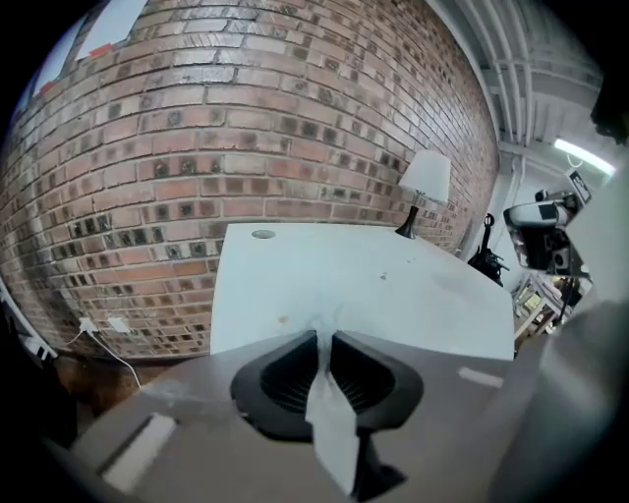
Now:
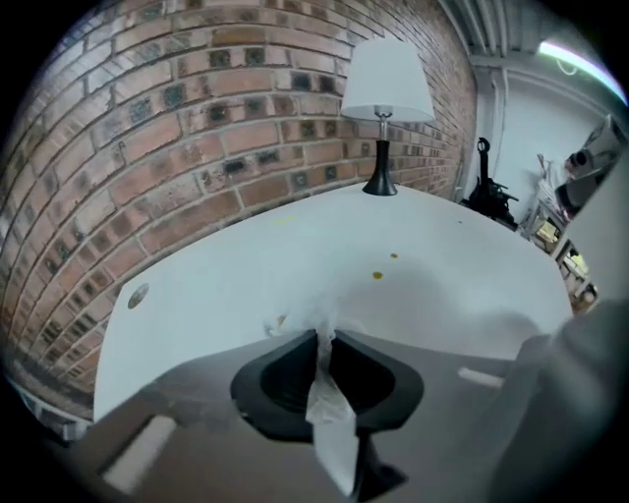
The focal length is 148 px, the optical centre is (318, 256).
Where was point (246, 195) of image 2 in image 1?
[336, 210]
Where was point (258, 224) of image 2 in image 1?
[342, 229]
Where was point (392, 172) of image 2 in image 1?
[414, 226]
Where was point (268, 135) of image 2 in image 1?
[360, 183]
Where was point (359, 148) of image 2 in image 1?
[398, 206]
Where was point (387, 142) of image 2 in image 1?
[417, 208]
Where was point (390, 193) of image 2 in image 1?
[411, 237]
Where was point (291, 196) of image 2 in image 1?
[355, 221]
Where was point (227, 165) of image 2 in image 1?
[336, 190]
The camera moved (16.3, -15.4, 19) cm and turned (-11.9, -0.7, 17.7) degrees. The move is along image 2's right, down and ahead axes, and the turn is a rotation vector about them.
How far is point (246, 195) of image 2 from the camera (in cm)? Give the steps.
Same point in image 1: (336, 210)
Lens distortion: too large to triangulate
Estimated depth ≈ 29.8 cm
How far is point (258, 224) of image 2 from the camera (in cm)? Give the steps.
Same point in image 1: (342, 229)
Lens distortion: small
Without the rotation = (342, 229) rotated by (11.9, 0.7, -17.7) degrees = (331, 189)
Disparity in x = 331 - 258 = 73 px
Pixels from centre = 331 - 318 = 13 px
Depth = (focal length × move right - pixels from centre × move ahead) / disparity = (148 × 16.3 - 13 × 19) / 73 = (2412.4 - 247) / 73 = 2165.4 / 73 = 29.7 cm
